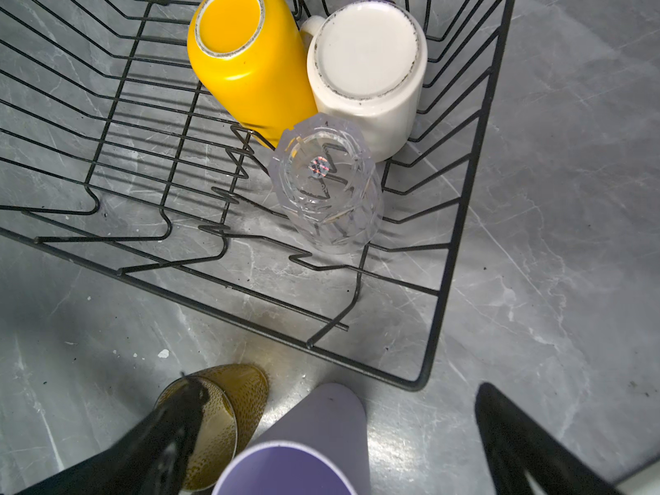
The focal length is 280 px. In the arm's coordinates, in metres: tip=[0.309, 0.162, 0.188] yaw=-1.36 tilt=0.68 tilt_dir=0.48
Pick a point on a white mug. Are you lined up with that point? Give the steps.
White mug: at (367, 50)
Going straight down, the gripper lands at: (355, 357)
Error right in the picture ≈ 0.011 m
Error up in the picture ≈ 0.182 m
Picture right, in the arm's axes = (cos(yaw), sin(yaw)) = (cos(-1.36), sin(-1.36)) = (0.209, -0.978)
Picture up, in the arm's axes = (-sin(yaw), cos(yaw)) = (0.978, 0.209)
Move = error right · picture right + error up · picture up = 0.011 · (0.209, -0.978) + 0.182 · (0.978, 0.209) = (0.180, 0.027) m
New position = tip + move = (0.309, 0.162) + (0.180, 0.027) = (0.489, 0.189) m
Length of the move = √(0.180² + 0.027²) = 0.182 m
Lined up (within 0.02 m)? 0.182 ≥ 0.02, so no
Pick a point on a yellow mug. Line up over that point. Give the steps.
Yellow mug: at (246, 52)
Going straight down, the gripper lands at: (355, 357)
Error right in the picture ≈ -0.065 m
Error up in the picture ≈ 0.178 m
Picture right, in the arm's axes = (cos(yaw), sin(yaw)) = (cos(-1.36), sin(-1.36)) = (0.209, -0.978)
Picture up, in the arm's axes = (-sin(yaw), cos(yaw)) = (0.978, 0.209)
Move = error right · picture right + error up · picture up = -0.065 · (0.209, -0.978) + 0.178 · (0.978, 0.209) = (0.160, 0.101) m
New position = tip + move = (0.309, 0.162) + (0.160, 0.101) = (0.469, 0.263) m
Length of the move = √(0.160² + 0.101²) = 0.189 m
Lined up to begin with (within 0.02 m)? 0.189 ≥ 0.02, so no
